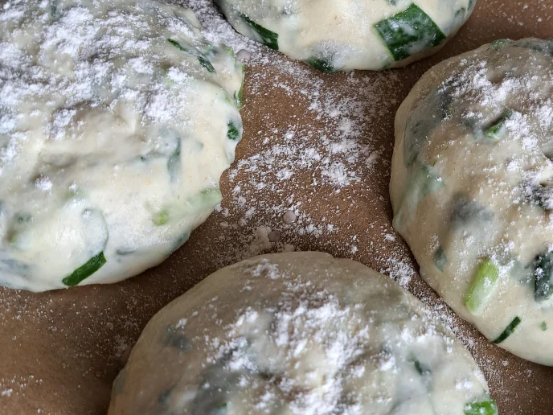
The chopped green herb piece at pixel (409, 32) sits 295 millimeters from the camera.
